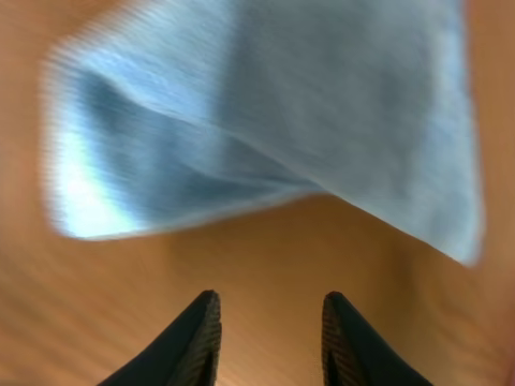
fingertips to the cloth at (236, 106):
Left 1 inch, up 2 inches, forward 3 inches
